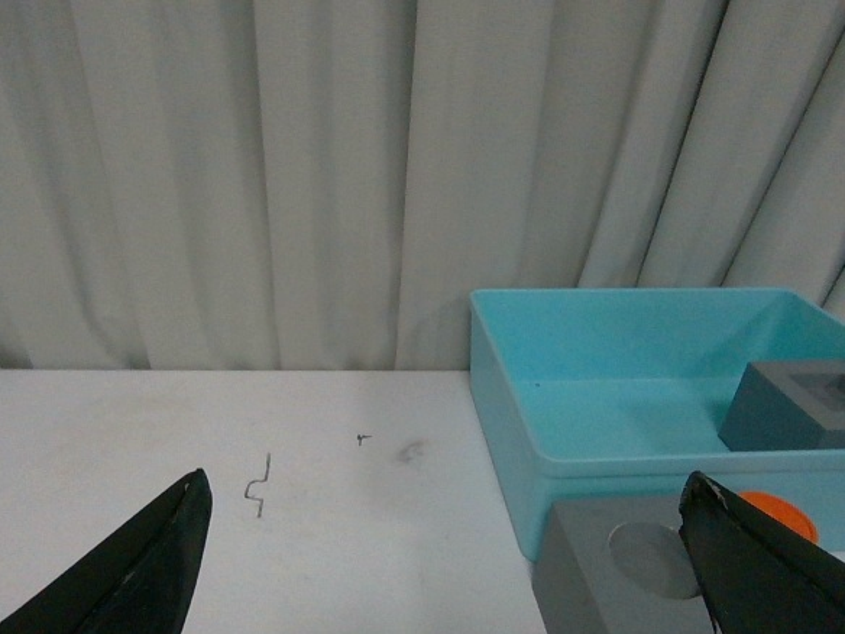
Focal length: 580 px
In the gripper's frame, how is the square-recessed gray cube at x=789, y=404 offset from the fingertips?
29.6 centimeters right, 17.6 centimeters down and 27.4 centimeters forward.

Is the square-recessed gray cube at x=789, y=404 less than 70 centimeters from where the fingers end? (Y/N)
Y.

